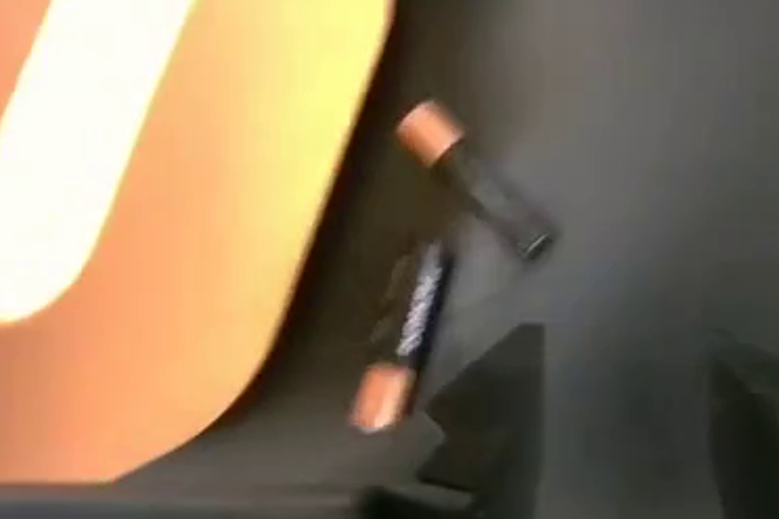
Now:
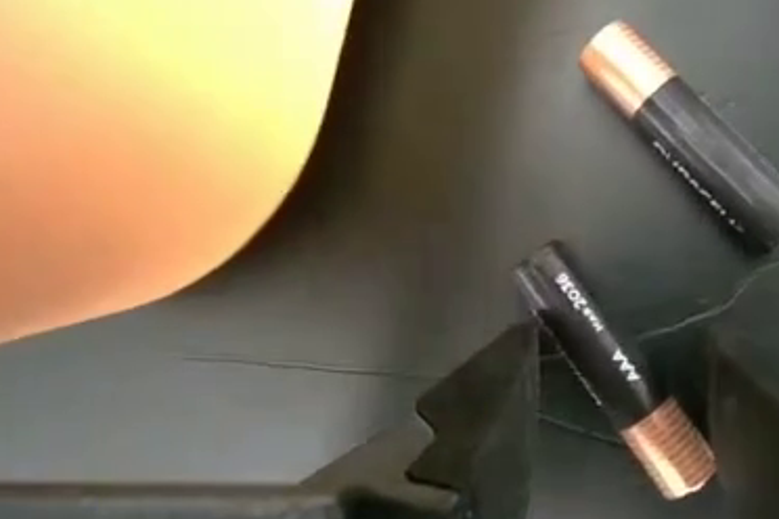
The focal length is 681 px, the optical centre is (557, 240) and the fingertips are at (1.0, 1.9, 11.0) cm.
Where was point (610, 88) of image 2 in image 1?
[418, 151]
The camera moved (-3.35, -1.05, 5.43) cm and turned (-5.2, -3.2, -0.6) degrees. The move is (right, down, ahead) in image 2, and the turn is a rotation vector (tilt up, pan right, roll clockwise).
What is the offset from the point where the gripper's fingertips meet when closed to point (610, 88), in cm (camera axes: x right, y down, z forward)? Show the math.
Same point in image 1: (418, 151)
Lens distortion: small
Corrected for the turn = (418, 151) rotated by (5.2, 3.2, 0.6) degrees = (457, 87)
Shift in x = 457 - 610 = -153 px
Pixels from centre = 457 - 557 = -100 px
Depth = (focal length * move right - pixels from centre * move ahead) / shift = (681 * (-3.35) - (-100) * 5.43) / (-153) = (-2281.35 - (-543)) / (-153) = -1738.35 / (-153) = 11.4 cm
Right of the camera = (x - centre x) * depth / focal length = (610 - 557) * 11.4 / 681 = 0.9 cm
Down from the camera = (y - centre y) * depth / focal length = (88 - 240) * 11.4 / 681 = -2.5 cm
From the fingertips = (right, down, depth) - fingertips = (0.9, -2.5, 11.4) - (1.0, 1.9, 11.0) = (-0.1, -4.4, 0.4) cm
Between the fingers? no
